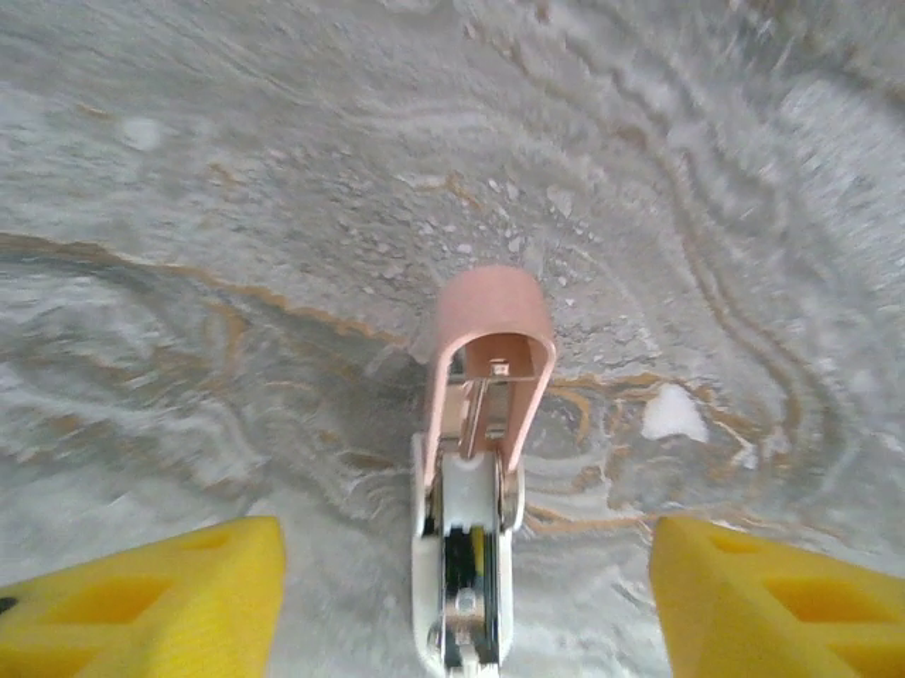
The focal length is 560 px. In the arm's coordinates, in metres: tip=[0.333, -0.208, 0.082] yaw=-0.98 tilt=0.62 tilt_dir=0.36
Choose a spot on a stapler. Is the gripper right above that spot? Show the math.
Stapler: pixel (474, 468)
Spot straight below the gripper: (437, 509)
Offset right in the image ~ 0.009 m
Offset up in the image ~ 0.010 m
Image right, in the arm's axes = (cos(yaw), sin(yaw)) = (cos(-0.98), sin(-0.98)) = (0.557, -0.830)
Image up, in the arm's axes = (-sin(yaw), cos(yaw)) = (0.830, 0.557)
Move = offset right * image right + offset up * image up = 0.009 * (0.557, -0.830) + 0.010 * (0.830, 0.557) = (0.013, -0.002) m
New position = tip + move = (0.333, -0.208) + (0.013, -0.002) = (0.346, -0.210) m
Length of the move = sqrt(0.013**2 + (-0.002)**2) = 0.013 m
Lined up (within 0.02 m)? 0.013 < 0.02, so yes
